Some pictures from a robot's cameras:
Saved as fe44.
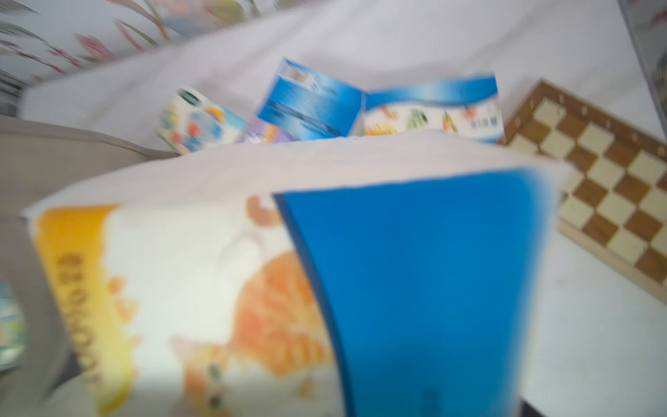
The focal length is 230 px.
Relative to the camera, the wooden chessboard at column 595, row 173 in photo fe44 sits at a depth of 10 inches.
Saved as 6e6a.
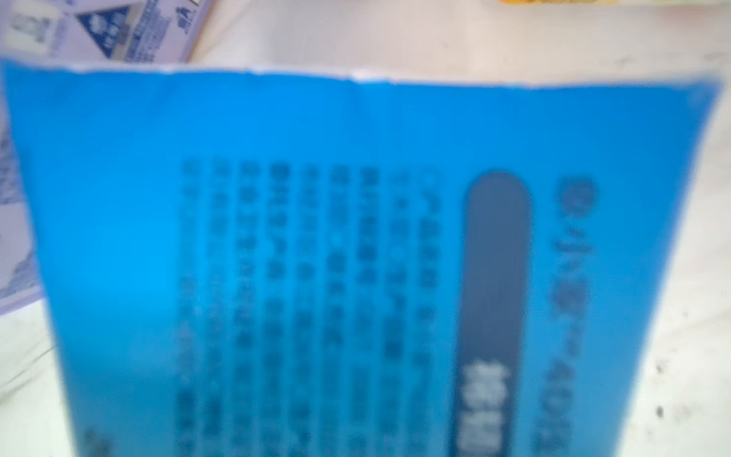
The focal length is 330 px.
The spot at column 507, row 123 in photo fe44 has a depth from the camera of 11 inches.
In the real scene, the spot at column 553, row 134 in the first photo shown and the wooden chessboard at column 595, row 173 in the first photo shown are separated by 2 inches, point to point.
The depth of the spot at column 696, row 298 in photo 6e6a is 5 inches.
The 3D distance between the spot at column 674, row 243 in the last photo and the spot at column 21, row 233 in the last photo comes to 8 inches.
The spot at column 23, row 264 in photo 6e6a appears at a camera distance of 4 inches.
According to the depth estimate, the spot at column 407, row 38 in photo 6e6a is 4 inches from the camera.
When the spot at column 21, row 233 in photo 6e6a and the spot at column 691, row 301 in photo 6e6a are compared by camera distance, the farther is the spot at column 691, row 301 in photo 6e6a.
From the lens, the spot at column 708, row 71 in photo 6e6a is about 5 inches away.
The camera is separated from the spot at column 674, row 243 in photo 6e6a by 5 inches.
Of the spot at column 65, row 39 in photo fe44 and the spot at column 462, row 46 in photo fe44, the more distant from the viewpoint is the spot at column 65, row 39 in photo fe44.
